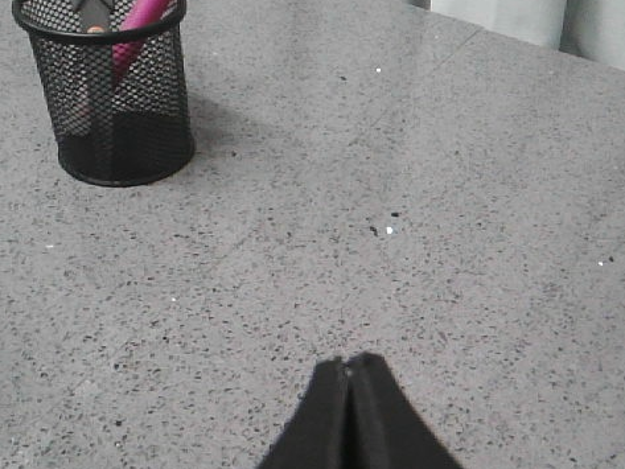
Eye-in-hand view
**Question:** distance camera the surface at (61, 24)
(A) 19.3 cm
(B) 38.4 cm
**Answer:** B

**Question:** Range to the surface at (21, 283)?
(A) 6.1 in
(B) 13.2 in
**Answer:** B

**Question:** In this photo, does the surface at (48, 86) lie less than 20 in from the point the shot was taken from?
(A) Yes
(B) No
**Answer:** A

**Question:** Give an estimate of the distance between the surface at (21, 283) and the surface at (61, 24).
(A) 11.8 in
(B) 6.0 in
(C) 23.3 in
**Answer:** B

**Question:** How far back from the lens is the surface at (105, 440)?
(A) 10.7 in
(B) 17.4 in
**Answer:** A

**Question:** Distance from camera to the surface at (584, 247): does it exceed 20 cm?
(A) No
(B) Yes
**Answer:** B

